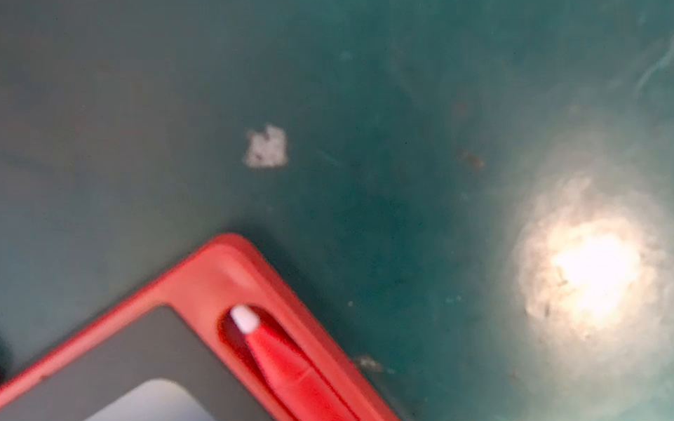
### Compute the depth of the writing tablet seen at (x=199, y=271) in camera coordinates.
3.1 in

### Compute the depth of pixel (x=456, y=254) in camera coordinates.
2.9 in

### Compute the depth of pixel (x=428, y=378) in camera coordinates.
3.2 in

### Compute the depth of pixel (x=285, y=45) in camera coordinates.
2.6 in

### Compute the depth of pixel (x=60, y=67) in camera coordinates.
2.9 in

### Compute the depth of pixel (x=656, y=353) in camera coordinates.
2.9 in

